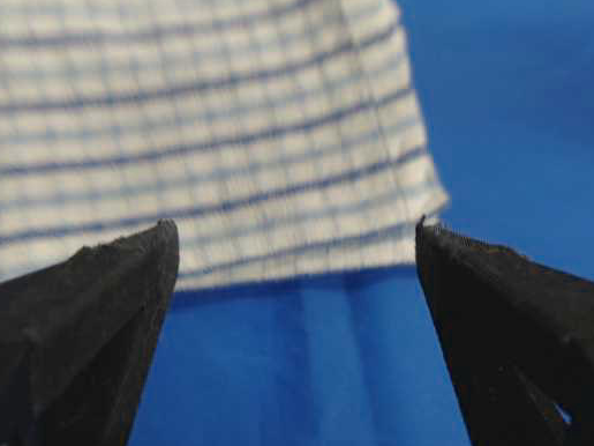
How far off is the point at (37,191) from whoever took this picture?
0.293m.
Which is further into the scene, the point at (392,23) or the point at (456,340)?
The point at (392,23).
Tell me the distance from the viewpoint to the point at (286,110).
0.316m.
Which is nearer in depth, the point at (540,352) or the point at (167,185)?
The point at (540,352).
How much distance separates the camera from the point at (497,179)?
0.321m.
